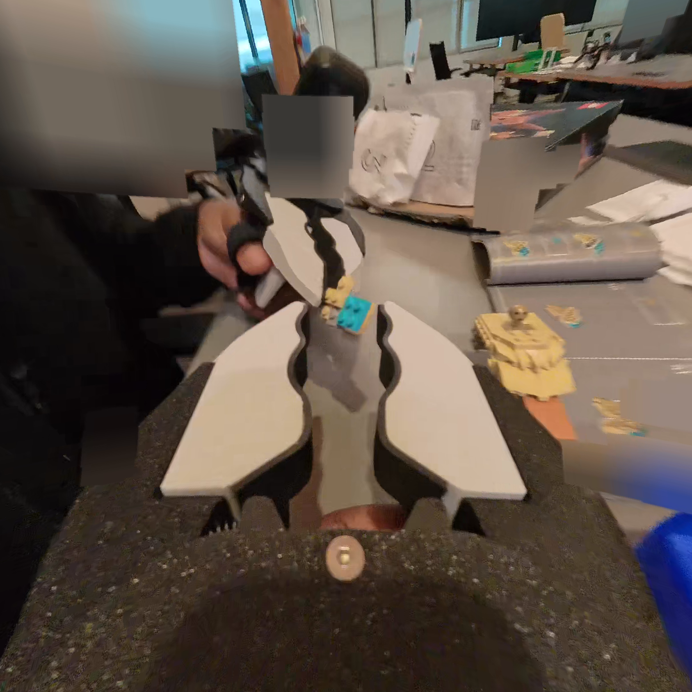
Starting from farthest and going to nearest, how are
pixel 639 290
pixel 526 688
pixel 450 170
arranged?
pixel 450 170, pixel 639 290, pixel 526 688

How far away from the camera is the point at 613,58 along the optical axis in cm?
239.3

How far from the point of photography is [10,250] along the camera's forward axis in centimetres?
20.7

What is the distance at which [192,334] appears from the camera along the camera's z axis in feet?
1.562

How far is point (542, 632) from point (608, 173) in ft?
2.074

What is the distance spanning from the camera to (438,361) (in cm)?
9.6

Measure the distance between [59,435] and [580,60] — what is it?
361.1cm

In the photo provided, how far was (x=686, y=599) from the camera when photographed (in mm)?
105

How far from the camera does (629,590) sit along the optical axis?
0.172 feet

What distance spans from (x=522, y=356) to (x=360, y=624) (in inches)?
6.18

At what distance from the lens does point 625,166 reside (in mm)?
487

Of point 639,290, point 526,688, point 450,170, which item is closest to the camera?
point 526,688

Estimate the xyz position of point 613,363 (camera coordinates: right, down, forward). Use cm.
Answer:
(17.9, 1.1, 22.3)

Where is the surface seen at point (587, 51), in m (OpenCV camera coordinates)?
(1.783, -2.190, 2.343)

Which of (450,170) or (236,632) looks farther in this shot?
(450,170)

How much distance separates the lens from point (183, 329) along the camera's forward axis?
0.488 meters

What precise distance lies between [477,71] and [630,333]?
4941 mm

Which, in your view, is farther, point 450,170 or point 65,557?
point 450,170

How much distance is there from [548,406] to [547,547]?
0.385 feet

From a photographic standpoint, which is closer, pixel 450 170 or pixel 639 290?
pixel 639 290

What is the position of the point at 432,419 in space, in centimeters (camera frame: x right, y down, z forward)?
(2.0, 1.7, 7.9)

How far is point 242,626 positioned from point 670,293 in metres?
0.365

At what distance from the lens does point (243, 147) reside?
1.939 feet
